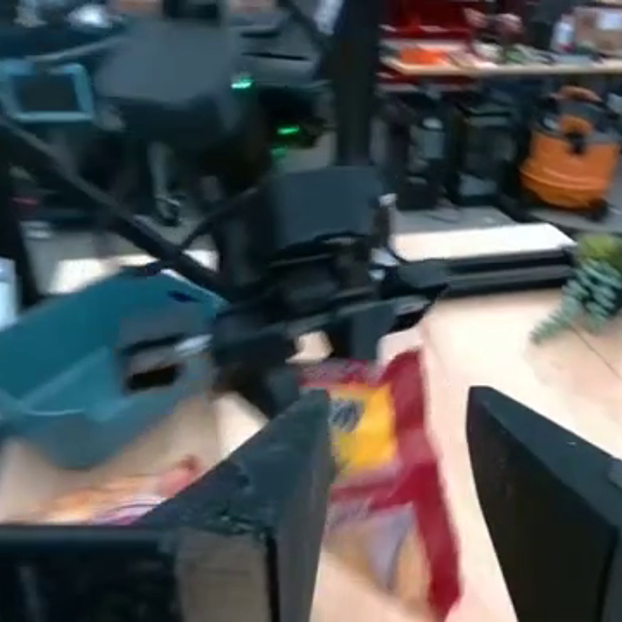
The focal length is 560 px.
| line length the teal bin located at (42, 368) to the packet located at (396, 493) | 42.9 cm. |
